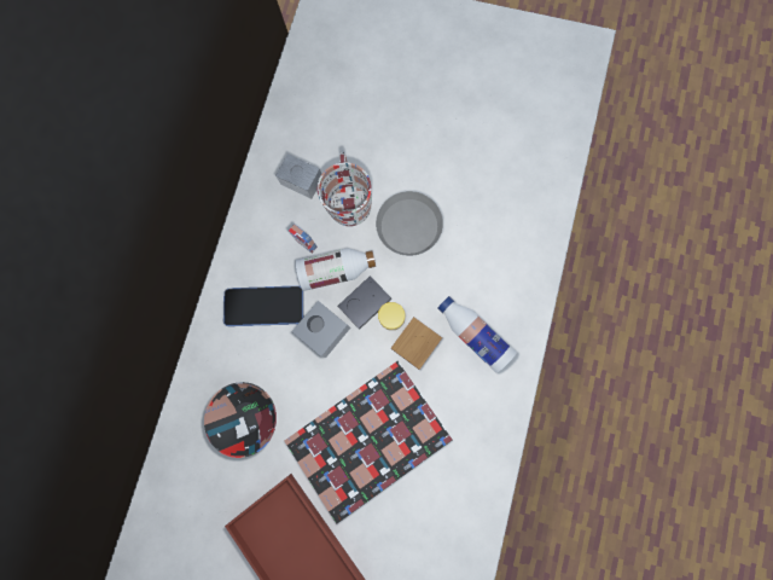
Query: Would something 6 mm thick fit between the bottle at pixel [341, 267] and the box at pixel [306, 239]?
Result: yes
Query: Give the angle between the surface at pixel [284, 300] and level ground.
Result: approximately 0 deg
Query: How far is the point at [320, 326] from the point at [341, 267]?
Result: approximately 109 mm
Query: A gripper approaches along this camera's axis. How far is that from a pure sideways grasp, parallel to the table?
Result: approximately 80 deg
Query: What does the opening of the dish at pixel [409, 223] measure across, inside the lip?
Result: approximately 118 mm
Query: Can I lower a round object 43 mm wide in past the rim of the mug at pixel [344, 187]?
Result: yes
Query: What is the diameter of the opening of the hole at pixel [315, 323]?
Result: approximately 29 mm
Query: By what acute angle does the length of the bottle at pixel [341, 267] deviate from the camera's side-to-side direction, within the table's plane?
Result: approximately 13 deg
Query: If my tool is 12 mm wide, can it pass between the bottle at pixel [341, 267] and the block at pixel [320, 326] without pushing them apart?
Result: yes
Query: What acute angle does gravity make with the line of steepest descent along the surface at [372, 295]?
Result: approximately 90 deg
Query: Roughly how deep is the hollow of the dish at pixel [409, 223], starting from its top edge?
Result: approximately 18 mm
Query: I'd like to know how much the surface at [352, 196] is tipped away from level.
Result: approximately 0 deg
